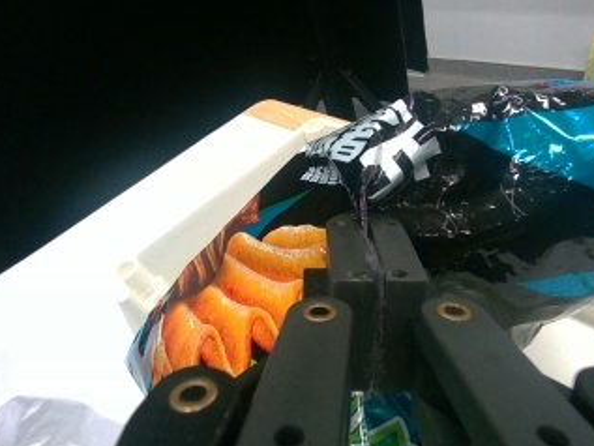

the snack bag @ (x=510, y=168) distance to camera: 93 mm
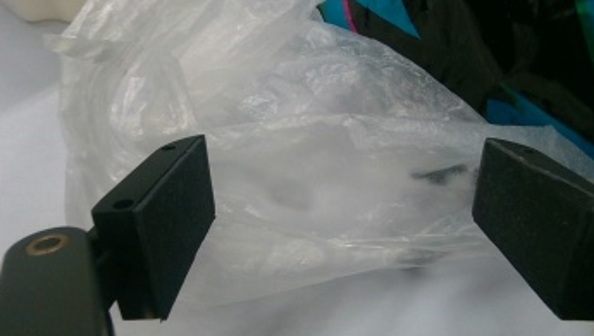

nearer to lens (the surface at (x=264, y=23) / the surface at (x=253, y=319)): the surface at (x=253, y=319)
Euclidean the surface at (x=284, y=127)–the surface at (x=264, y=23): 64 mm
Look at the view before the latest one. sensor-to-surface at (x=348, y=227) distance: 100 mm
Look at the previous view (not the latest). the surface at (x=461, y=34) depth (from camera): 1604 mm
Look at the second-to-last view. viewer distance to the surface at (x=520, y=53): 1475 mm
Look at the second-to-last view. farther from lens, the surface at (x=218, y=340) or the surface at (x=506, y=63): the surface at (x=506, y=63)
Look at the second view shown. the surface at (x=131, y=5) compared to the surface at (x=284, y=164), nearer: the surface at (x=284, y=164)
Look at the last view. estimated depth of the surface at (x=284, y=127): 144 mm
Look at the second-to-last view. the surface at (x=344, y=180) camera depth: 111 mm
